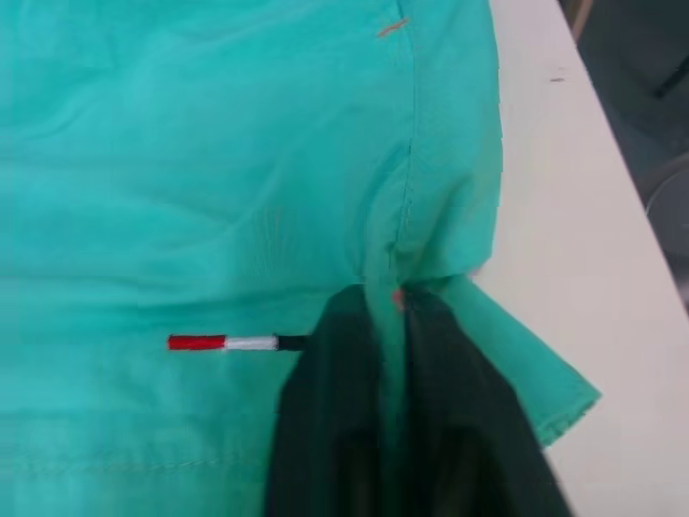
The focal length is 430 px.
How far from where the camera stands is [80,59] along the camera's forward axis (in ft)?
0.47

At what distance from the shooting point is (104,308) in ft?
0.33

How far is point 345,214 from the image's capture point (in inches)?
3.95

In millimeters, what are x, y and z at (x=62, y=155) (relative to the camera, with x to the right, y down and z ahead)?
(-88, -33, 131)

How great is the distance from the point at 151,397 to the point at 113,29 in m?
0.13

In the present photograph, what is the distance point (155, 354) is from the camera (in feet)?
0.32

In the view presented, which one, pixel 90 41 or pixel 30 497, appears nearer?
pixel 30 497

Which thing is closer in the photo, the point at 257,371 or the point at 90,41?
the point at 257,371

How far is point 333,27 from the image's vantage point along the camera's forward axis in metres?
0.12

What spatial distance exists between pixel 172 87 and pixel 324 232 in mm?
77

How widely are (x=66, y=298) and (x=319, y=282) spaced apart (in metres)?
0.06

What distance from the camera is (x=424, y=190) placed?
0.310 ft

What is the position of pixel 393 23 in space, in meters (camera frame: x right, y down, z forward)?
(0.014, -0.068, 0.119)

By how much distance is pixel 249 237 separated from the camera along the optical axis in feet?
0.35

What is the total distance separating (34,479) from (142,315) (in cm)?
3.9

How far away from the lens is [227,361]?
0.315ft

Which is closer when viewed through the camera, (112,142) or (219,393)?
(219,393)

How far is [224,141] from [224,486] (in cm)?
8.8

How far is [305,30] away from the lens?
12.8 centimetres

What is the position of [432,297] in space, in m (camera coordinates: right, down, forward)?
(0.017, 0.007, 0.080)

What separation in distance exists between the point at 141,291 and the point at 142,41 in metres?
0.10
